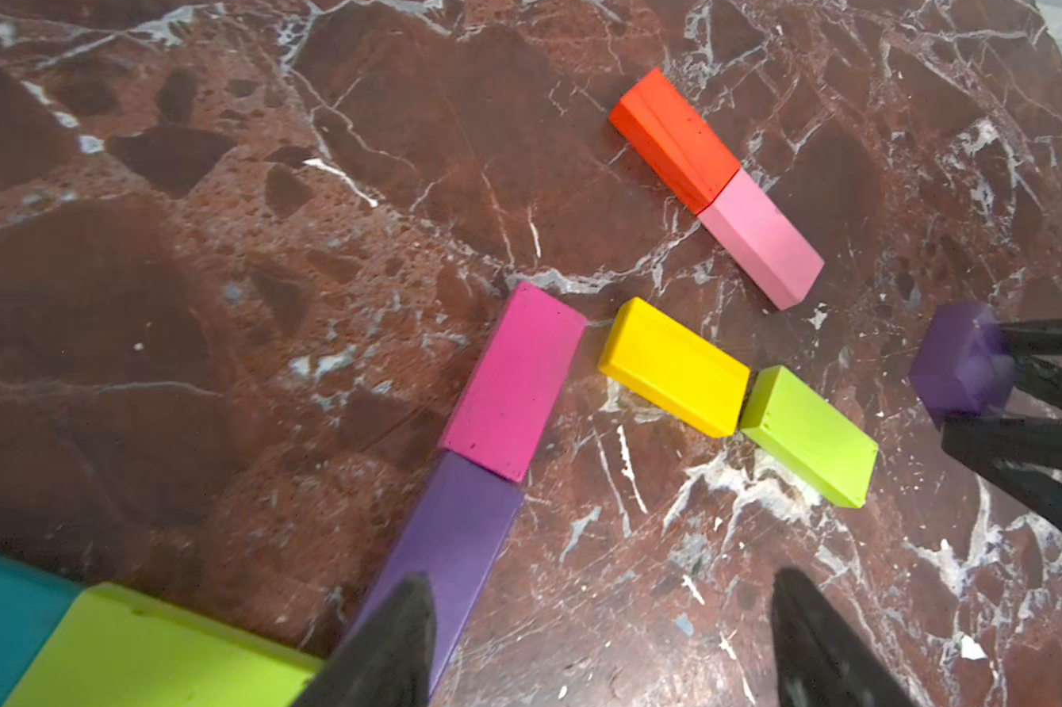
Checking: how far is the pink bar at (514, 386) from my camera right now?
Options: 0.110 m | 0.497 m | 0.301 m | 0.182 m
0.182 m
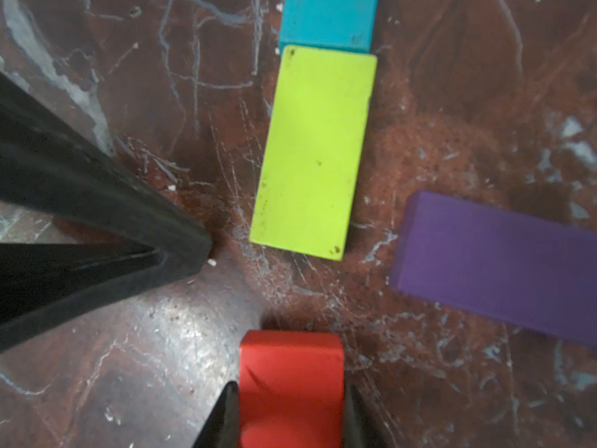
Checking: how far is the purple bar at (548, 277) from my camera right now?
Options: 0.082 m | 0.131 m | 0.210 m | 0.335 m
0.082 m
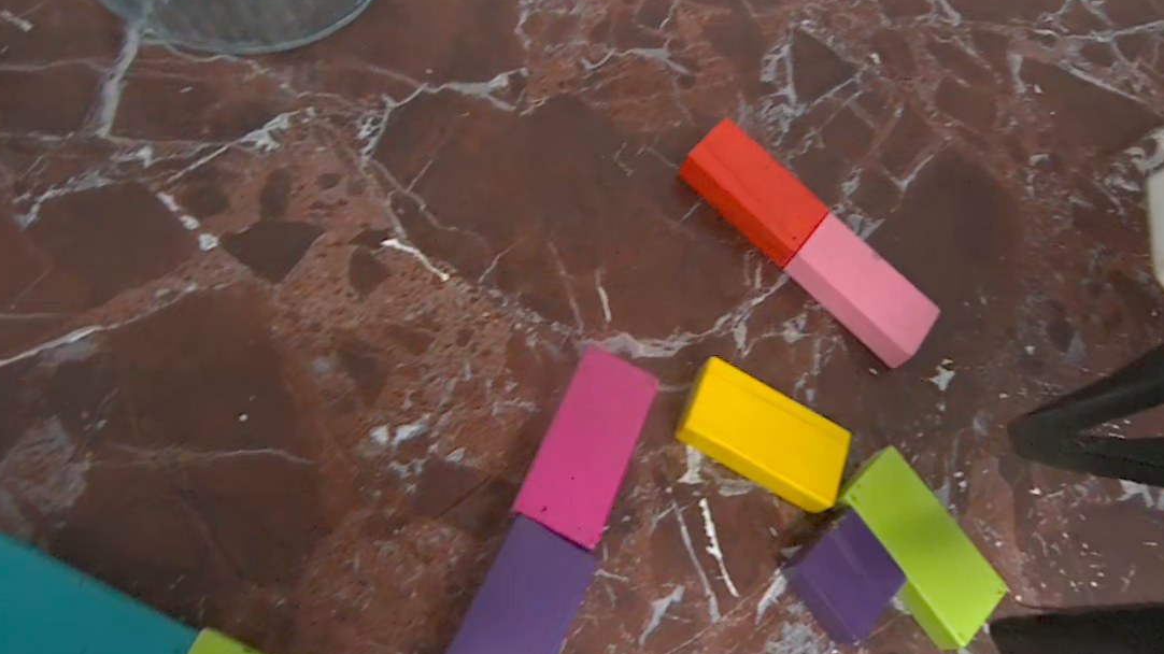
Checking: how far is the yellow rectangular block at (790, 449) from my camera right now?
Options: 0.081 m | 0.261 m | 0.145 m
0.261 m
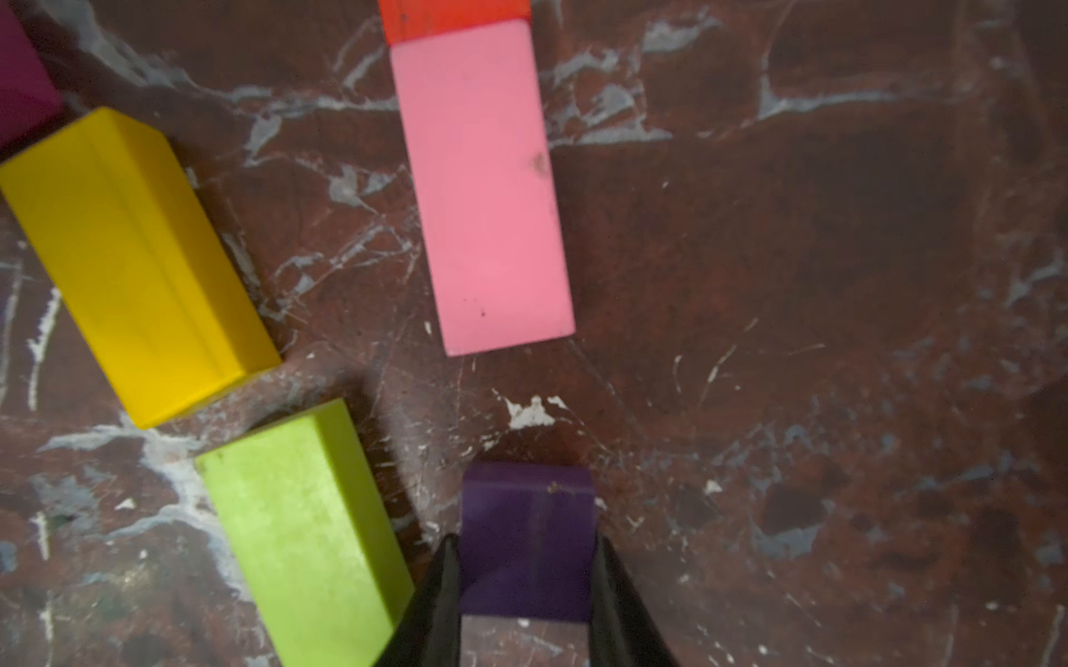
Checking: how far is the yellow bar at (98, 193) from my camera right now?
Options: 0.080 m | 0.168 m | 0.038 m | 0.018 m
0.080 m
